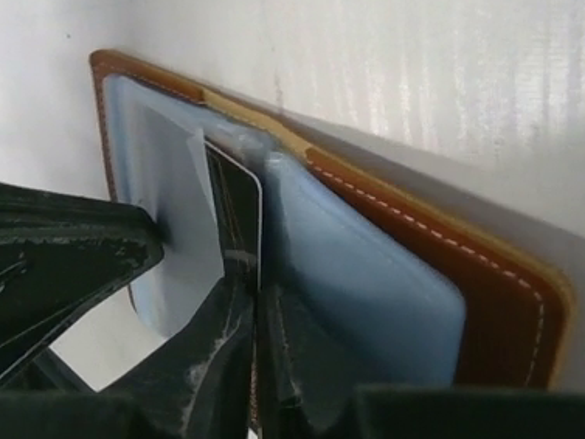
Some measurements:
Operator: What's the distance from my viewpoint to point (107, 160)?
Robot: About 20.7 cm from the camera.
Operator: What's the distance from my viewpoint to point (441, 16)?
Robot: About 9.8 cm from the camera.
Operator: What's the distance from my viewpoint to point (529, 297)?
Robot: About 9.9 cm from the camera.
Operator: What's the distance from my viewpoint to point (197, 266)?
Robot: About 18.0 cm from the camera.
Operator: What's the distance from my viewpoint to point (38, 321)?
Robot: About 17.5 cm from the camera.
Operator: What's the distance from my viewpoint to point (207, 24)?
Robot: About 14.5 cm from the camera.
